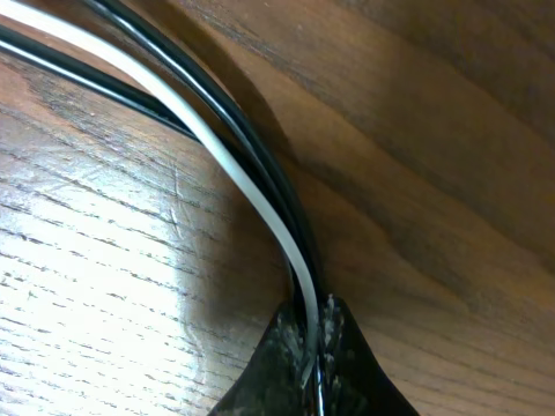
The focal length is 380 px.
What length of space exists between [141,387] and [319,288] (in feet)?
0.18

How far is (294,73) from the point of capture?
0.272ft

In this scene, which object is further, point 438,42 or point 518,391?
point 518,391

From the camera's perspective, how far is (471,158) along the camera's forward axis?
9.0 cm

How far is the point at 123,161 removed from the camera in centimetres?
8.6

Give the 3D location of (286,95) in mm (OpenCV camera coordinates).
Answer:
(2, -25, 84)

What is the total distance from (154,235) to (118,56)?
0.130ft

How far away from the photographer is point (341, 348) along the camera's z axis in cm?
7.4

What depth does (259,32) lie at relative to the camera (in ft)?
0.26

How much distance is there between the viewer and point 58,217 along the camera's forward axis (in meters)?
0.09

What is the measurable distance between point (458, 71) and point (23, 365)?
12.8 centimetres

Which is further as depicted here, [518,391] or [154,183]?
[518,391]

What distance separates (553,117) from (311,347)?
0.09 m

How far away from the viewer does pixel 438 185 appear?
0.299ft

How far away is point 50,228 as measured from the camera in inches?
3.50

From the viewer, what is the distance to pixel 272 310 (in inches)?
3.84

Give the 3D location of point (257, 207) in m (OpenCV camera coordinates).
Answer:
(-0.004, 0.000, 0.087)

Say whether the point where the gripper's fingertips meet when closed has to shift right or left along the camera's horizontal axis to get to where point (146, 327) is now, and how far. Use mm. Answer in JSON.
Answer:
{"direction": "left", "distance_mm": 39}

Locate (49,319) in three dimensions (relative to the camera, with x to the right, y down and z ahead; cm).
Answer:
(-5.5, 2.7, 9.5)

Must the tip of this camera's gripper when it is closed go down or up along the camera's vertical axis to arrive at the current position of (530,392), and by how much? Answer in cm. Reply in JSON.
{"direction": "down", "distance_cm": 2.3}

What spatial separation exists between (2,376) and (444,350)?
0.381ft

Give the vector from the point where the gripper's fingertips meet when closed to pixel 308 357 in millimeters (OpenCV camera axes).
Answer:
(2, 5, 3)

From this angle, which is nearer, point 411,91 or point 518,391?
point 411,91

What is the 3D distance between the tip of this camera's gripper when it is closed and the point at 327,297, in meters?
0.01
